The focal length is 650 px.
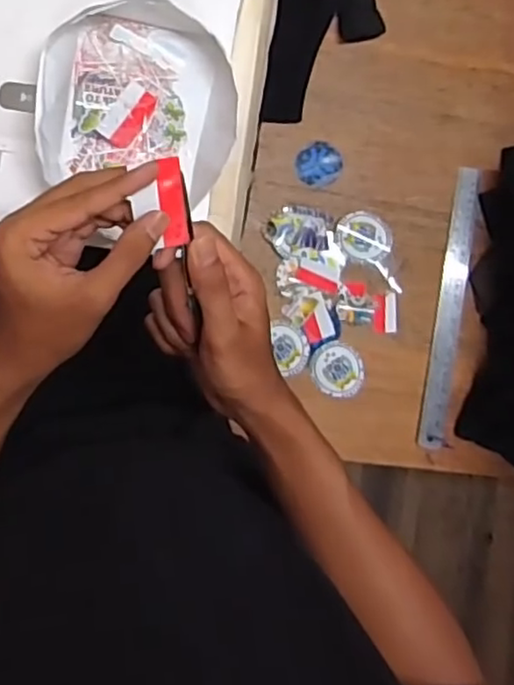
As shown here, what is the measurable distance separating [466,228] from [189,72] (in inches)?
15.98

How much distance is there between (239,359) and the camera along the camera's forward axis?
1.333ft

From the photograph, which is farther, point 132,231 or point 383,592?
point 383,592

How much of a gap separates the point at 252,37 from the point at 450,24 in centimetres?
32.8

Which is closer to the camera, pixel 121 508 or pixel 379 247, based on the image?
pixel 121 508

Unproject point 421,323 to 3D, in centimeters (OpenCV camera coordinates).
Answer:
(18.6, -3.0, 80.4)

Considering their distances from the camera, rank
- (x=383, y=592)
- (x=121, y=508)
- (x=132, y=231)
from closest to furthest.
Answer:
(x=132, y=231), (x=121, y=508), (x=383, y=592)

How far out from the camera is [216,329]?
397mm

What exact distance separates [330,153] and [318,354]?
23.5 centimetres

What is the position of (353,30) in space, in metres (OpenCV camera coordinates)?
(0.110, -0.361, 0.728)

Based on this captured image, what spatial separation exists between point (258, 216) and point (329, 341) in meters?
0.167

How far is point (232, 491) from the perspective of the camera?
1.543 ft

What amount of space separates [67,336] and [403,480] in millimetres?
1409

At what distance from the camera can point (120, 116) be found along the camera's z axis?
524mm

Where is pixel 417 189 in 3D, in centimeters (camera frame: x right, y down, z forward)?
(18.4, -18.5, 78.2)

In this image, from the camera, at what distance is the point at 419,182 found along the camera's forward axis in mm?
782

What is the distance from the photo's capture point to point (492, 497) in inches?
68.87

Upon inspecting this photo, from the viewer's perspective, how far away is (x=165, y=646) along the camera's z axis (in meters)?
0.372

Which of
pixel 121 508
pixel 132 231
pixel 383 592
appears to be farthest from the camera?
pixel 383 592

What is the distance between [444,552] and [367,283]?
114.1cm

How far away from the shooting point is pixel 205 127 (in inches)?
21.74

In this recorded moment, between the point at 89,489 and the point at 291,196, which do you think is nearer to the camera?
the point at 89,489

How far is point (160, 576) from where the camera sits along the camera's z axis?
0.390 meters
